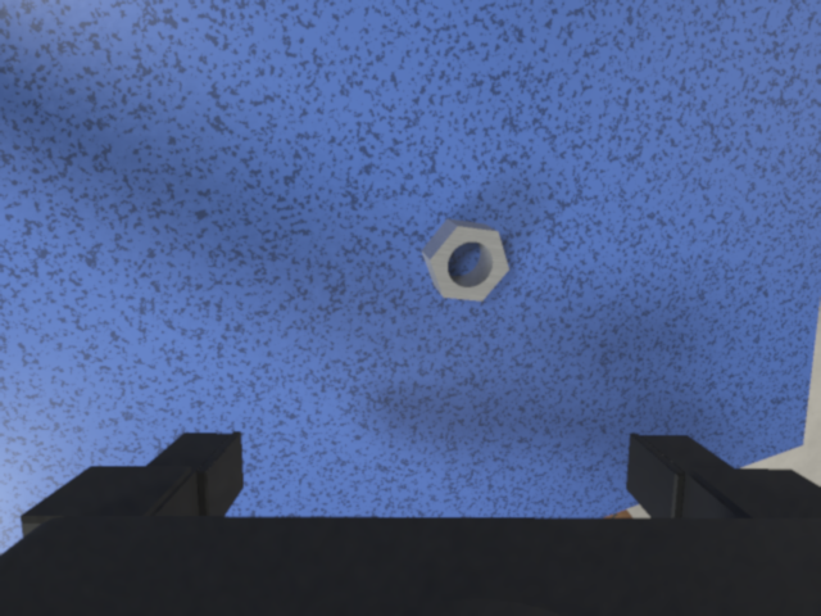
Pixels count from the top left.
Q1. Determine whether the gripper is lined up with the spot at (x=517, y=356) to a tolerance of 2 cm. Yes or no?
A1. No.

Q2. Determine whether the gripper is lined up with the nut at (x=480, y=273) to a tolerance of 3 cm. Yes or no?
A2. No.

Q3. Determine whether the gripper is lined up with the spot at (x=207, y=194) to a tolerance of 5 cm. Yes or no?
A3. No.

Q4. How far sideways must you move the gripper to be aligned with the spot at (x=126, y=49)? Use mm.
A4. Left: 109 mm.

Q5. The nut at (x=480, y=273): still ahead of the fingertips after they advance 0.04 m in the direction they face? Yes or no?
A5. Yes.

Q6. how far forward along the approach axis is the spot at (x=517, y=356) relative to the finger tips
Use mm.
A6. Approx. 117 mm.

